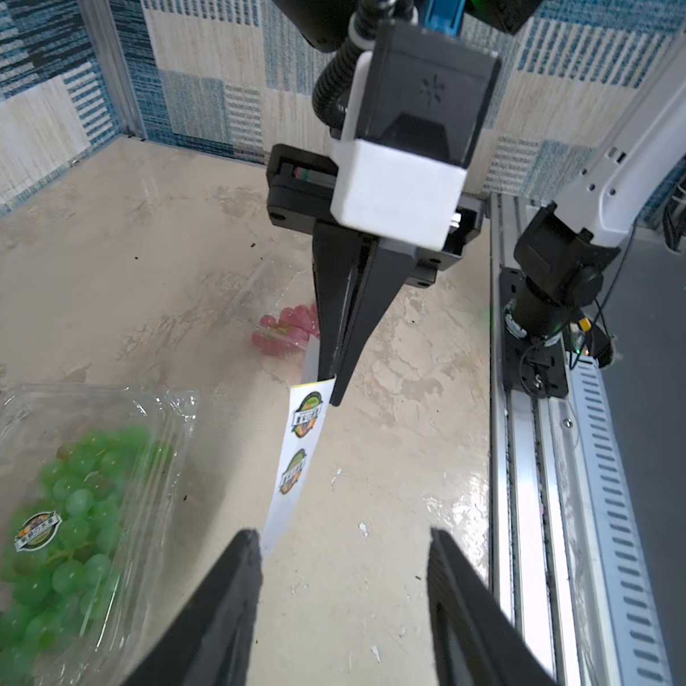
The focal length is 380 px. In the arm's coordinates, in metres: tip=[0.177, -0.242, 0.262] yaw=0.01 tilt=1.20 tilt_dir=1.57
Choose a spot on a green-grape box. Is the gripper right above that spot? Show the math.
Green-grape box: pixel (23, 596)
Going straight down, the gripper lands at: (335, 648)
Offset right in the picture ~ -0.204 m
Offset up in the picture ~ 0.021 m
Picture right, in the arm's axes = (cos(yaw), sin(yaw)) = (cos(0.01), sin(0.01)) = (1.000, 0.010)
Picture up, in the arm's axes = (-sin(yaw), cos(yaw)) = (-0.010, 1.000)
Move = offset right * picture right + offset up * picture up = -0.204 * (1.000, 0.010) + 0.021 * (-0.010, 1.000) = (-0.204, 0.019) m
Target = tip + move = (0.177, -0.242) + (-0.204, 0.019) = (-0.027, -0.223) m
Distance to move = sqrt((-0.204)**2 + 0.019**2) = 0.205 m
Lined up (within 0.02 m)? 0.205 >= 0.02, so no
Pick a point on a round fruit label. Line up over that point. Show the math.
Round fruit label: pixel (39, 530)
Going straight down, the gripper lands at: (335, 648)
Offset right in the picture ~ -0.206 m
Offset up in the picture ~ 0.056 m
Picture right, in the arm's axes = (cos(yaw), sin(yaw)) = (cos(0.01), sin(0.01)) = (1.000, 0.010)
Picture up, in the arm's axes = (-sin(yaw), cos(yaw)) = (-0.010, 1.000)
Move = offset right * picture right + offset up * picture up = -0.206 * (1.000, 0.010) + 0.056 * (-0.010, 1.000) = (-0.207, 0.054) m
Target = tip + move = (0.177, -0.242) + (-0.207, 0.054) = (-0.030, -0.188) m
Distance to move = sqrt((-0.207)**2 + 0.054**2) = 0.214 m
Already lined up (within 0.02 m)? 0.214 >= 0.02, so no
